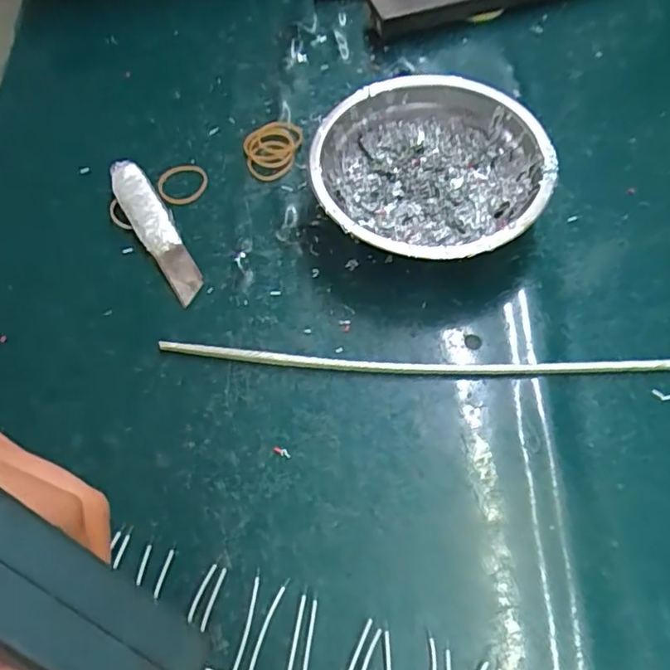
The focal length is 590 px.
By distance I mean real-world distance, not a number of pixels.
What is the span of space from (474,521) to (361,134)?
0.225 meters

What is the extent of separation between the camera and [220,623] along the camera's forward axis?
24.8cm

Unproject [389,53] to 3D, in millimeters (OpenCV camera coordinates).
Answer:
(37, -194, 404)

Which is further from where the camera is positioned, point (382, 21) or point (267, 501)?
point (382, 21)

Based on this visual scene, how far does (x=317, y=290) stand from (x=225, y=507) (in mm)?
125

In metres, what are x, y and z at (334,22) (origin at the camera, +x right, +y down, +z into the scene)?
(0.000, -0.226, 0.423)

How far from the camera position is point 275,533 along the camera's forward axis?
266 mm

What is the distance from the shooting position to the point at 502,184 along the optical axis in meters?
0.332

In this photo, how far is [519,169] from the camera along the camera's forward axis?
324mm

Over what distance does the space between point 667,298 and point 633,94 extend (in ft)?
0.494

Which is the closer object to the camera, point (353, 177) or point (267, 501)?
point (267, 501)

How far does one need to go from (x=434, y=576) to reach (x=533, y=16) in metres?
0.372

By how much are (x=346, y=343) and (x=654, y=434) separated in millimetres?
154

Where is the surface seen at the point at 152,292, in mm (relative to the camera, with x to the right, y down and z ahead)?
(-103, -24, 331)

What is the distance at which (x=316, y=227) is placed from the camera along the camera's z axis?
35.0 centimetres

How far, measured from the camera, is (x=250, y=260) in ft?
1.113

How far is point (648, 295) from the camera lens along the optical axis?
30.6cm

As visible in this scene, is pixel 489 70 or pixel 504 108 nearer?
pixel 504 108

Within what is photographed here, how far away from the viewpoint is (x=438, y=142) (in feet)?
1.167

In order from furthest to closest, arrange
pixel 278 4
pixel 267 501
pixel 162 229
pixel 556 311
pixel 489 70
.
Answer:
pixel 278 4 > pixel 489 70 > pixel 162 229 > pixel 556 311 > pixel 267 501

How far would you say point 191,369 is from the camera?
0.306 m

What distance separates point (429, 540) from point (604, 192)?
223mm

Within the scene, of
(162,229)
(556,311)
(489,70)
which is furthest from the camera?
(489,70)
